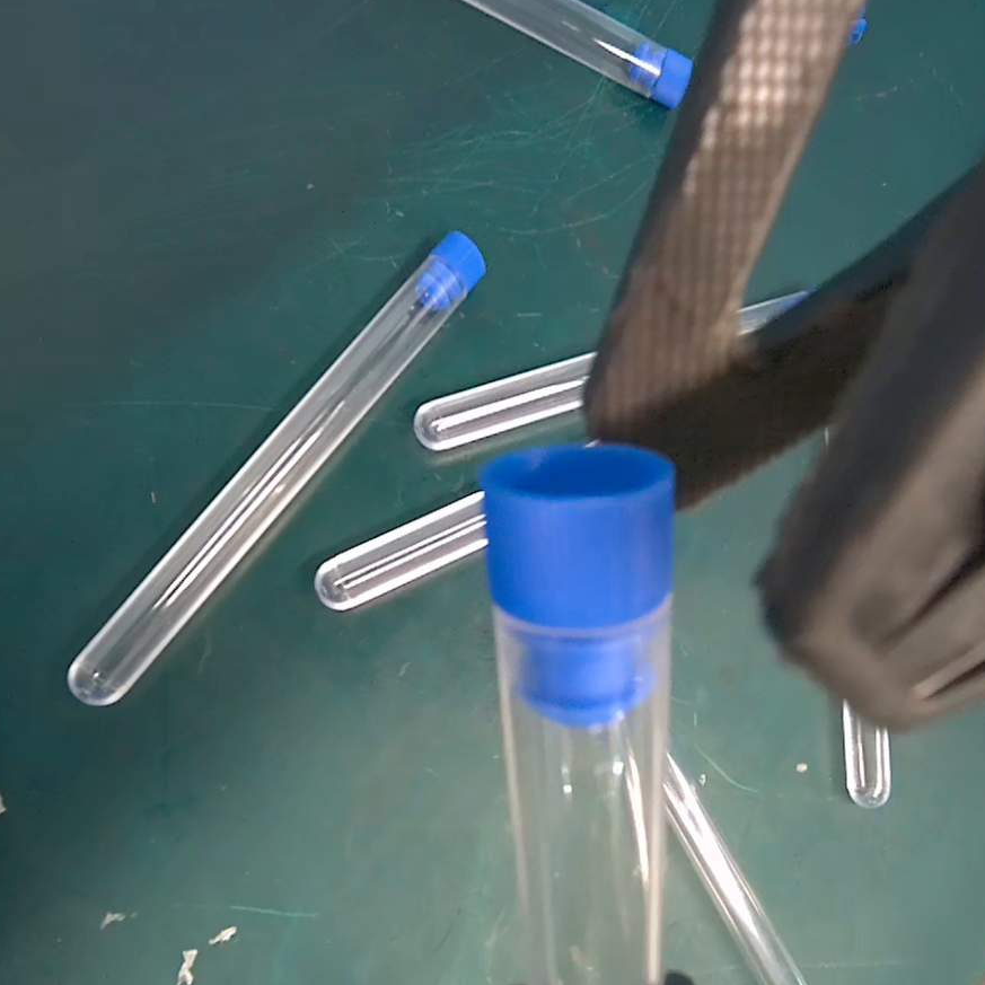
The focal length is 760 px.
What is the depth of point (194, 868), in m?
0.192
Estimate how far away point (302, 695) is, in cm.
20.6
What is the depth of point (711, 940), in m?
0.237
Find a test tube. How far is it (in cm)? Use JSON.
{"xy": [344, 393], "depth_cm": 21.9}
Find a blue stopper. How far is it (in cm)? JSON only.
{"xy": [449, 271], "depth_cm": 22.5}
